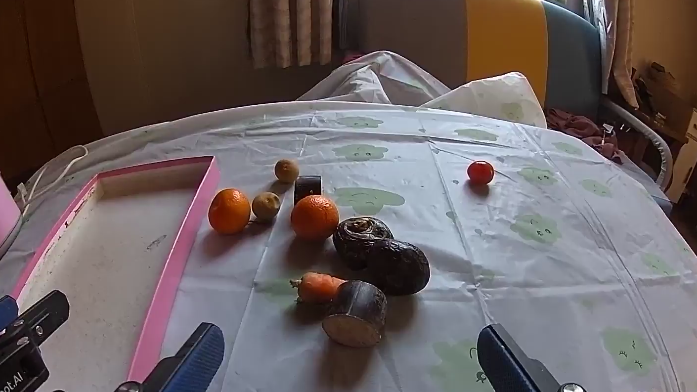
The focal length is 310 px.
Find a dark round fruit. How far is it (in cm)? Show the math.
Pixel: (353, 237)
Edges: (340, 258), (376, 218)
Span in pixels = sqrt((376 - 340)**2 + (258 - 218)**2) = 54 px
Actual span ~ 4.0 cm
Depth = focal length * actual span / span in pixels = 310 * 4.0 / 54 = 23.0 cm
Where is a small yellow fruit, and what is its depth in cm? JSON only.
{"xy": [266, 204], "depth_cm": 25.7}
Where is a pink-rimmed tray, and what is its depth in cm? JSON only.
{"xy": [117, 250], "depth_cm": 23.4}
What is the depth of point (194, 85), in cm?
115.5
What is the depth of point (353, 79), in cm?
59.1
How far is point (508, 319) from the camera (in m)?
0.18
